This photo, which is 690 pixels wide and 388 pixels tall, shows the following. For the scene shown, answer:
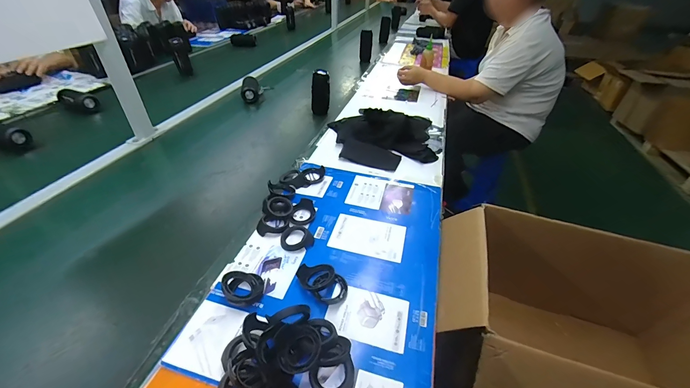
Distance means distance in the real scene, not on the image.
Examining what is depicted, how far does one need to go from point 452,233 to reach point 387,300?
0.302 metres

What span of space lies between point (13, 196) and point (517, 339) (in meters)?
1.883

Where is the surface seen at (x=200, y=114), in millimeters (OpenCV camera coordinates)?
(-537, -296, 1106)

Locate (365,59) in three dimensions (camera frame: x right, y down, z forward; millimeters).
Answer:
(117, -774, 1717)

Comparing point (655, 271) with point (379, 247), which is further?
point (655, 271)

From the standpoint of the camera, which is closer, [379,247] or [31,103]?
[379,247]

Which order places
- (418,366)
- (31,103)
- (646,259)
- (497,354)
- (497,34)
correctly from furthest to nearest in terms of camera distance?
(497,34), (31,103), (646,259), (497,354), (418,366)

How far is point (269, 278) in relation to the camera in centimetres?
53.1

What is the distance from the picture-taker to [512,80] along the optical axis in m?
1.161

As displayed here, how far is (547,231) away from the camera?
0.768 m

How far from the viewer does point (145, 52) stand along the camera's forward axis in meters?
1.532

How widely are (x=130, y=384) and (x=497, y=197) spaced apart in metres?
1.673

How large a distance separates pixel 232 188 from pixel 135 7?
202.4 centimetres

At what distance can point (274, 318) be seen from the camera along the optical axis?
1.409 feet

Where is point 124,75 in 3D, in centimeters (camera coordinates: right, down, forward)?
(-62.9, -33.6, 84.9)

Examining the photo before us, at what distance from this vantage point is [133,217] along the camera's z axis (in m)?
0.839

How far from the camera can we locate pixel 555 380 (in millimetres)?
503

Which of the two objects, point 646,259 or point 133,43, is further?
point 133,43

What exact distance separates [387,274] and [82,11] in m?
0.947

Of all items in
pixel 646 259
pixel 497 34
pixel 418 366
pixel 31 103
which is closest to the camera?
pixel 418 366

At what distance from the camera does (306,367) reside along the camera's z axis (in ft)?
1.274

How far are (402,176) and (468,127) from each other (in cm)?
88.6

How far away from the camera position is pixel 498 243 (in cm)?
84.3
